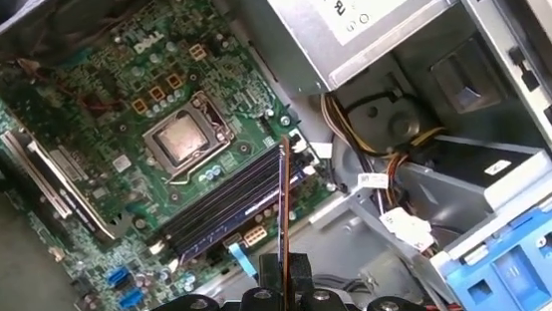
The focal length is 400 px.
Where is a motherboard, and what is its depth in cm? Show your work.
Pixel: (135, 149)
Edges: (27, 219), (253, 60)
Apparent size = sqrt((253 - 27)**2 + (219 - 60)**2) = 276 px
True size ~ 24.3 cm
Depth = focal length * true size / apparent size = 400 * 24.3 / 276 = 35.2 cm
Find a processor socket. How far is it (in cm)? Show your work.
Pixel: (183, 141)
Edges: (154, 158), (219, 115)
Apparent size = sqrt((219 - 154)**2 + (158 - 115)**2) = 78 px
True size ~ 6.7 cm
Depth = focal length * true size / apparent size = 400 * 6.7 / 78 = 34.4 cm
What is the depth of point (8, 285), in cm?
29.0
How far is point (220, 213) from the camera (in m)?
0.346
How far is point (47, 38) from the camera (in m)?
0.236
